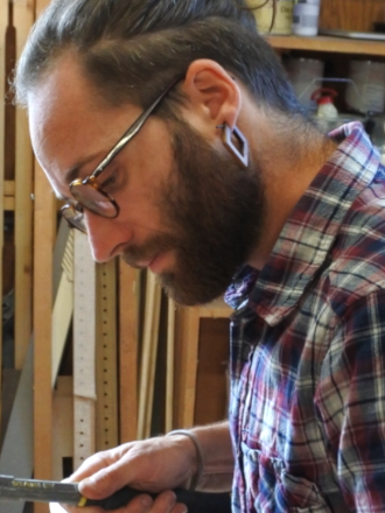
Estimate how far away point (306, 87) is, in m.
3.11
